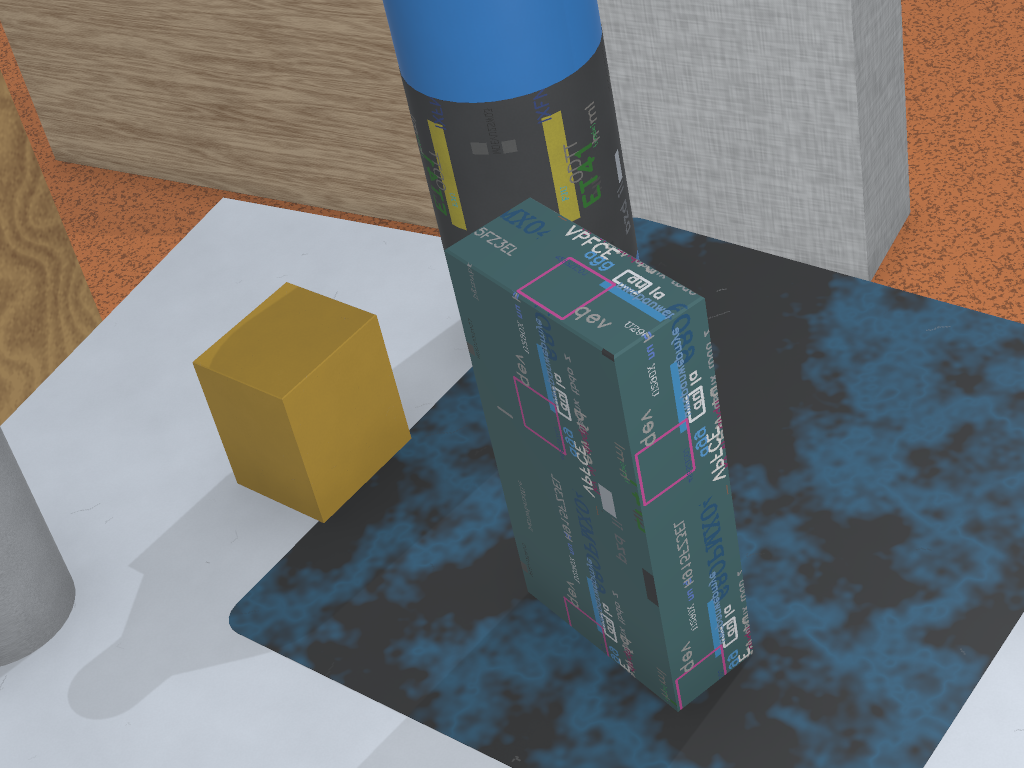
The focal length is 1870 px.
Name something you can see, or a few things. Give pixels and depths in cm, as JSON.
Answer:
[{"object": "box", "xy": [607, 444], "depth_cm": 63.0}]

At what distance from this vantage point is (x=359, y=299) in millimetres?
939

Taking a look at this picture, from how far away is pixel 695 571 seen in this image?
673 millimetres

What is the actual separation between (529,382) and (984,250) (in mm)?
1748

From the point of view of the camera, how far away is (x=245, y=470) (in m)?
0.835

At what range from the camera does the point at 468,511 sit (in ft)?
2.654

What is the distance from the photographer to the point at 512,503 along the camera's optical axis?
2.388 ft

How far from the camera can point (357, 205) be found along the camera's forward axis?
2575 millimetres

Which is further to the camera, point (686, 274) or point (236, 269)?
point (236, 269)

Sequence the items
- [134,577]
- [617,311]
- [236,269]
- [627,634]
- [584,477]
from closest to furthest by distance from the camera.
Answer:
[617,311] < [584,477] < [627,634] < [134,577] < [236,269]

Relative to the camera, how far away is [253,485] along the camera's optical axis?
2.753 feet

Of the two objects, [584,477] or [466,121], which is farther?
[466,121]

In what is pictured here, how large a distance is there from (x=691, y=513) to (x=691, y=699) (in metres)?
0.091

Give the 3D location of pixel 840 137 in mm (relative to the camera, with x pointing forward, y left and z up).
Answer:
(2154, -379, 284)

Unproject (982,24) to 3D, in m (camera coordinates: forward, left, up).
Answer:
(2.682, -0.675, 0.516)

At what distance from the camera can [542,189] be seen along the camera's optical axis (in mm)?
793

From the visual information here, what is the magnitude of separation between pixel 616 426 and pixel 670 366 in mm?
27

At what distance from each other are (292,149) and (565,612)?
1893 mm
